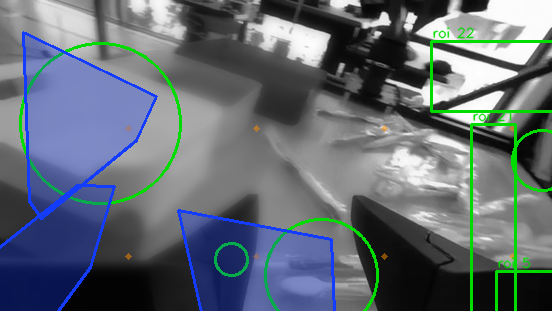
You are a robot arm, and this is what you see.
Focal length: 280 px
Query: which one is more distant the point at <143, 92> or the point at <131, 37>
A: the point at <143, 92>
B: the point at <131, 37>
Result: B: the point at <131, 37>
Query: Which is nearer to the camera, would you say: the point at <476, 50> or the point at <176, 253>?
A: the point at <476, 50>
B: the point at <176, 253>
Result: B: the point at <176, 253>
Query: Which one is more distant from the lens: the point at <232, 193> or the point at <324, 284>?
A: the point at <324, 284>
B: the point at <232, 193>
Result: B: the point at <232, 193>
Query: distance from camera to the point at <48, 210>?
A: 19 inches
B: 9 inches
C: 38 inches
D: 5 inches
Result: B: 9 inches
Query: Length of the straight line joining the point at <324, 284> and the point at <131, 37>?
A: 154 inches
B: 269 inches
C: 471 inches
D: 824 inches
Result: A: 154 inches
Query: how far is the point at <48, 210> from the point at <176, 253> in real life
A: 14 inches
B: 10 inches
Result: B: 10 inches
